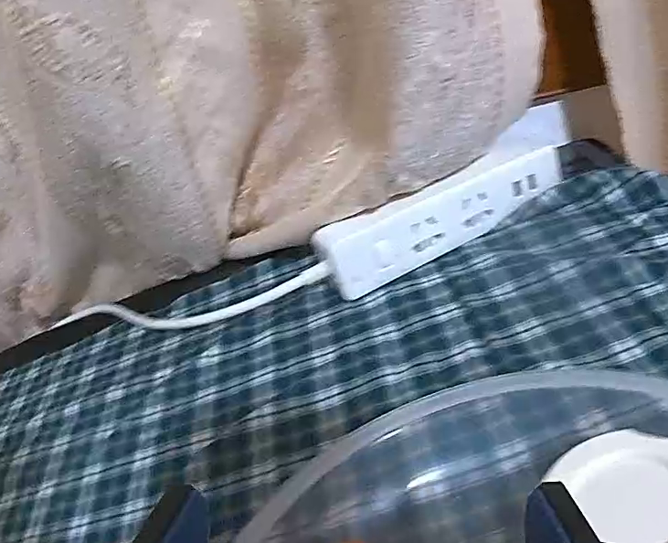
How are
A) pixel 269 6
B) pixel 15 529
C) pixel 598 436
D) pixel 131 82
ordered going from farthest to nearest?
pixel 269 6 > pixel 131 82 > pixel 15 529 > pixel 598 436

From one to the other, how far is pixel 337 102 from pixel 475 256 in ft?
0.521

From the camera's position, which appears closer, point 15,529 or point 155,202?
point 15,529

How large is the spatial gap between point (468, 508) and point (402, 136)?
8.17 inches

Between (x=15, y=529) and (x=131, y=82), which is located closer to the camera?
(x=15, y=529)

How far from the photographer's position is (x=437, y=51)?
0.297m

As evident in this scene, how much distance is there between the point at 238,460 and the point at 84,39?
0.871 feet

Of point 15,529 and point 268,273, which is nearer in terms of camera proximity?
point 15,529

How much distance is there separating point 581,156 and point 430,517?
361 mm

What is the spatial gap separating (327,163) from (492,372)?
0.703 feet

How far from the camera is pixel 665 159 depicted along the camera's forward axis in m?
0.437

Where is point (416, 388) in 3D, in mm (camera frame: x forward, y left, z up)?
(277, -41, -59)

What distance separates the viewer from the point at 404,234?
1.201ft

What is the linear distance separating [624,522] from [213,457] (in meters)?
0.207

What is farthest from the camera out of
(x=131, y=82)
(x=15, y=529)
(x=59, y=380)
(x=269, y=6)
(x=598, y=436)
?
(x=59, y=380)

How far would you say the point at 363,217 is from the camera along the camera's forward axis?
1.199ft

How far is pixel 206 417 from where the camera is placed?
31.3cm

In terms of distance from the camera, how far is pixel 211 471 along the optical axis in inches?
10.73

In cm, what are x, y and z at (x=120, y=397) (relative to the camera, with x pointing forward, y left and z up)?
(36.2, 14.9, -8.3)

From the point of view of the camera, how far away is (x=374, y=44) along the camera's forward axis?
32.4 centimetres

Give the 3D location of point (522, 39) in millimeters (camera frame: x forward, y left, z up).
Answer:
(321, -115, 150)

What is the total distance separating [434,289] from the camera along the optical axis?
34.9 centimetres

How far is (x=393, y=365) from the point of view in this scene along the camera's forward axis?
0.298 meters
